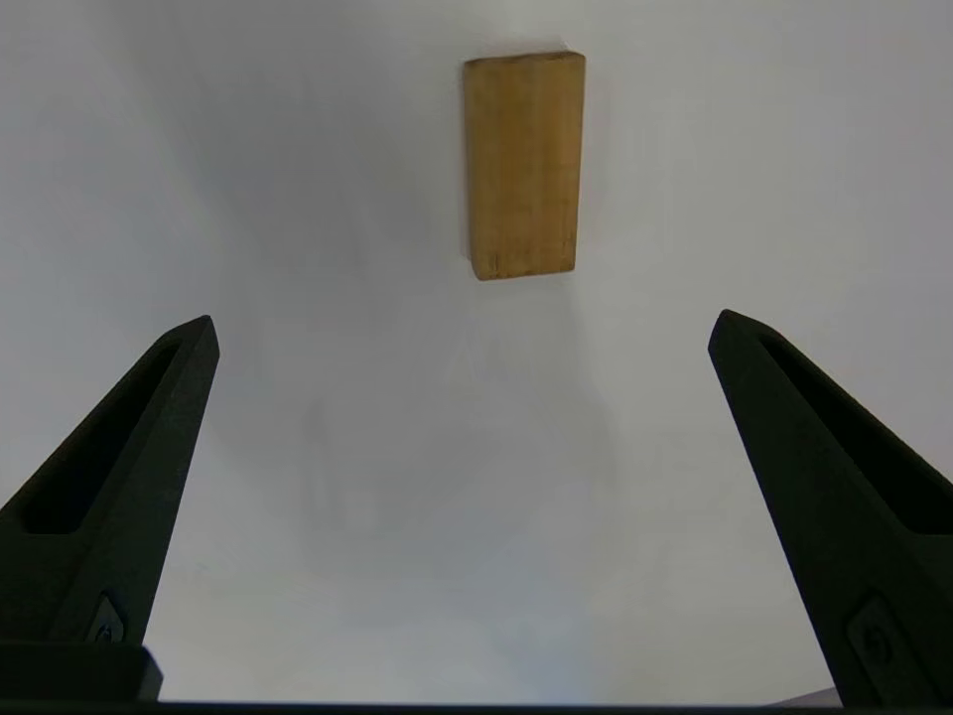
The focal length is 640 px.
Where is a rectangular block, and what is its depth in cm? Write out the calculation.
Position in the image: (522, 90)
Edges: (524, 56), (524, 274)
Size in the image = 274 - 56 = 218 px
Actual size ≈ 6.6 cm
Depth = focal length · actual size / size in the image = 640 · 6.6 / 218 = 19.4 cm
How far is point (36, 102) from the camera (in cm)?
19.6
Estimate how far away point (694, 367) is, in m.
0.263
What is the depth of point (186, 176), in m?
0.210
